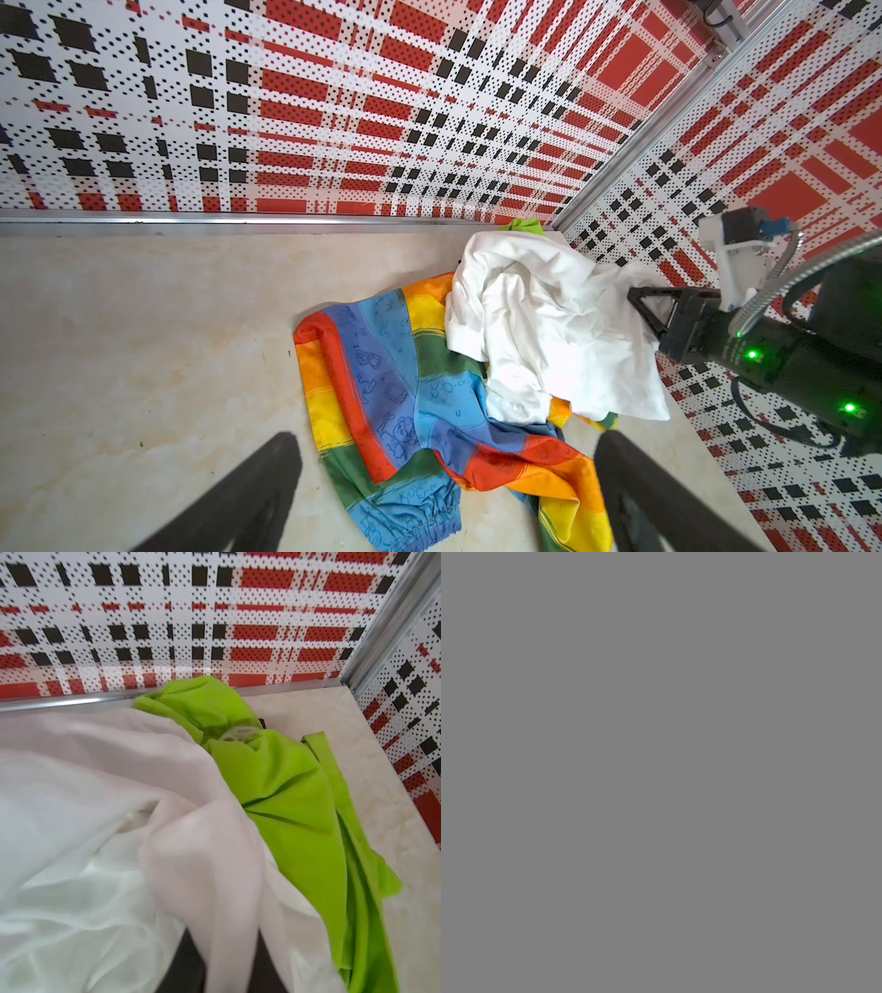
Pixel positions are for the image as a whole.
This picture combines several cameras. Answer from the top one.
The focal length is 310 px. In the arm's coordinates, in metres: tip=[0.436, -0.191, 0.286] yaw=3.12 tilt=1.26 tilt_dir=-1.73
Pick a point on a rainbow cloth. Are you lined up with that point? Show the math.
Rainbow cloth: at (396, 382)
Going straight down, the gripper lands at: (317, 545)
Error right in the image ~ 0.044 m
Error up in the image ~ 0.129 m
Image right, in the arm's axes = (cos(yaw), sin(yaw)) = (cos(3.12), sin(3.12)) = (-1.000, 0.022)
Image up, in the arm's axes = (-sin(yaw), cos(yaw)) = (-0.022, -1.000)
Move = error right * image right + error up * image up = 0.044 * (-1.000, 0.022) + 0.129 * (-0.022, -1.000) = (-0.047, -0.128) m
Target = tip + move = (0.436, -0.191) + (-0.047, -0.128) = (0.389, -0.319) m
Length of the move = sqrt((-0.047)**2 + (-0.128)**2) = 0.136 m
Lined up (within 0.02 m)? 0.136 >= 0.02, so no
